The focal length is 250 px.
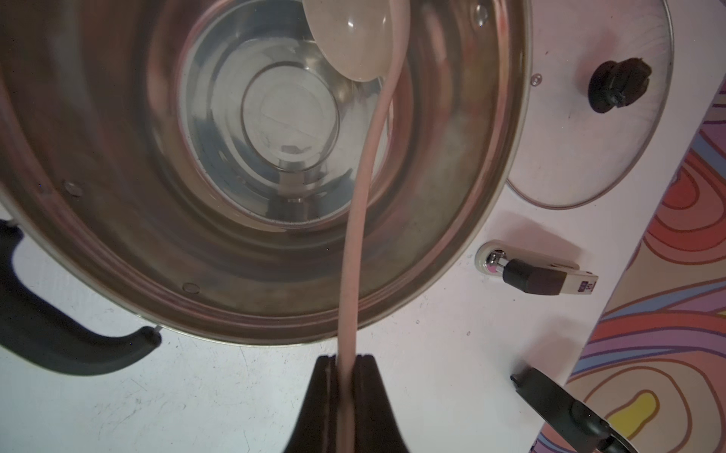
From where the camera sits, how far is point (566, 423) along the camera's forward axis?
0.967ft

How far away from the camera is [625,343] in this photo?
1.303 feet

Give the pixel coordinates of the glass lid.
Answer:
[569, 157]

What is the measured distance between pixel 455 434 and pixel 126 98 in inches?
20.27

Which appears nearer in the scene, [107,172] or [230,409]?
[107,172]

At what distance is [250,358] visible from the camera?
0.278 m

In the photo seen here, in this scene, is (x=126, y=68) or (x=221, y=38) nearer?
(x=126, y=68)

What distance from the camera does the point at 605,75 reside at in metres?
0.252

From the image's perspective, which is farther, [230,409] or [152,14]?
[230,409]

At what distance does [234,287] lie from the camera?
0.166 metres

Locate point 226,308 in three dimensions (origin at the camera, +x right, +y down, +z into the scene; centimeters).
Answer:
(-7.5, 4.5, 15.1)

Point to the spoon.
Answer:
(356,235)

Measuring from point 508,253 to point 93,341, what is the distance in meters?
0.352

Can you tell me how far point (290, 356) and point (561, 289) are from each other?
0.308 m

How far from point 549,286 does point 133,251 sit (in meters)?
0.356

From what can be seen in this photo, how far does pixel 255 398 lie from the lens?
0.951 feet

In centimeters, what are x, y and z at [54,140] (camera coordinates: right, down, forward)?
(-15.6, -4.2, 13.3)

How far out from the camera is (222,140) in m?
0.223

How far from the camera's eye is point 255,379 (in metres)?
0.284
